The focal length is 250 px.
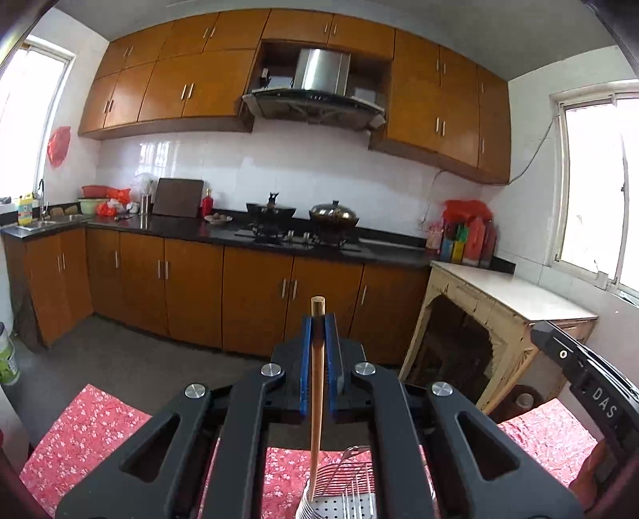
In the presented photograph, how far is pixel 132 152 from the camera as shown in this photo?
1533 mm

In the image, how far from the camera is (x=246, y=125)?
1461 mm

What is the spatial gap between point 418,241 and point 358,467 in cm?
179.6

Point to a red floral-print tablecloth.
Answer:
(91,439)

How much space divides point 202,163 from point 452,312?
203.1cm

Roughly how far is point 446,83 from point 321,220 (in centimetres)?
136.1

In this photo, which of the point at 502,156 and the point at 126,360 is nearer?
the point at 126,360

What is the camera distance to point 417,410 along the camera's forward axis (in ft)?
0.212

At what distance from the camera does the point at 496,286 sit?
899 mm

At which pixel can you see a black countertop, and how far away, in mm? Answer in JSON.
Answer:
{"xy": [183, 232], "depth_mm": 1244}

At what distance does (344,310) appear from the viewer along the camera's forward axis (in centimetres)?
134.9

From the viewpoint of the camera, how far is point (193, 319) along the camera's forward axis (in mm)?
1307

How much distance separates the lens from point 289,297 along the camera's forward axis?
1.307 meters

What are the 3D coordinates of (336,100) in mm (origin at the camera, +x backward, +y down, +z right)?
(-1191, -906, 97)

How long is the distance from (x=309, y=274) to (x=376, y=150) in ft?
3.507

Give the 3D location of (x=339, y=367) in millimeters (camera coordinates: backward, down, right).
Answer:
(-81, 38, 7)

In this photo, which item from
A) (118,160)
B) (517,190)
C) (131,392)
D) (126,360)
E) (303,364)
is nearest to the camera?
(303,364)

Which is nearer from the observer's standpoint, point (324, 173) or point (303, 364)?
point (303, 364)

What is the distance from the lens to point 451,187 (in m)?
1.787
